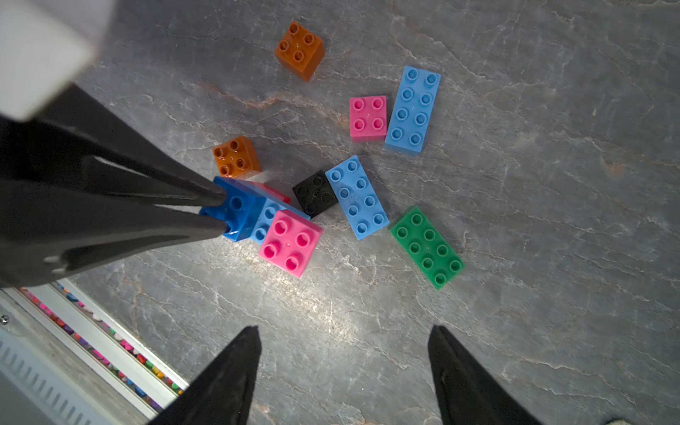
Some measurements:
**Question:** If this photo were flipped horizontally, which side of the light blue brick seen at (416, 95) would the pink square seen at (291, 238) appear on, left or right?
**Answer:** right

**Question:** Reading the picture like a line of English text, which of the light blue brick seen at (416, 95) or the orange brick seen at (301, 52) would you reach last?
**Answer:** the light blue brick

**Question:** Reading the picture as a north-up map, is the orange brick seen at (301, 52) further south than the pink square?
**Answer:** no

